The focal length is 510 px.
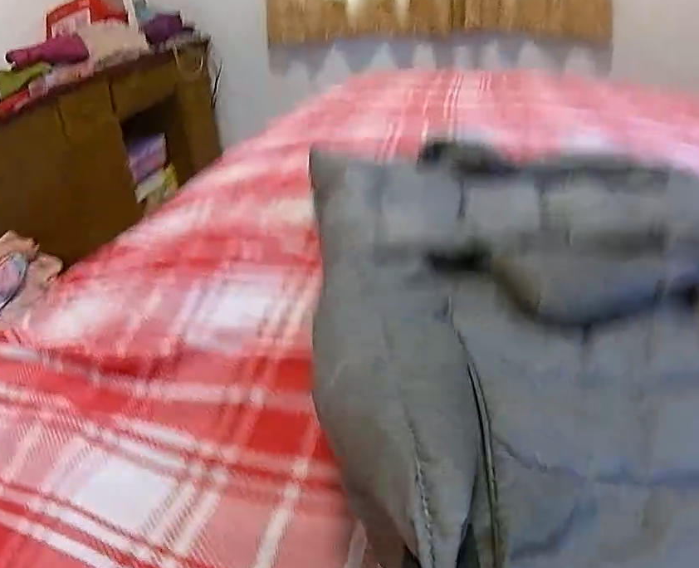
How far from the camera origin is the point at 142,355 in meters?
0.34

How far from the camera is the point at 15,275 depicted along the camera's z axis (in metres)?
1.44

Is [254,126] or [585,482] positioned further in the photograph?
[254,126]

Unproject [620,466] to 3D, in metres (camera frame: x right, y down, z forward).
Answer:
(0.100, 0.065, 0.162)

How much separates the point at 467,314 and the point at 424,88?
105.4cm

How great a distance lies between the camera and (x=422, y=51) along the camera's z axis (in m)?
2.15

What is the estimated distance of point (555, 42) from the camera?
6.486 ft

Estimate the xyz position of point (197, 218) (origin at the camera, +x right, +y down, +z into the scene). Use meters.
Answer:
(-0.164, -0.075, 0.540)

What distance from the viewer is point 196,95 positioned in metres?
2.19

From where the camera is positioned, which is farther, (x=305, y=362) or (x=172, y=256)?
(x=172, y=256)

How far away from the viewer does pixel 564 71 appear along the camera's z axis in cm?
203.3

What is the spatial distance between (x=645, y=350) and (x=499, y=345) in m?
0.07

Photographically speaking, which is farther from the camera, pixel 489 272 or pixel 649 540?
pixel 489 272

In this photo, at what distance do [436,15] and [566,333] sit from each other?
2136 millimetres

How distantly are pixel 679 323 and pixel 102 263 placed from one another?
19.91 inches

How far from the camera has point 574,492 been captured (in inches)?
6.11

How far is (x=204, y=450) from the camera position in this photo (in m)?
0.25
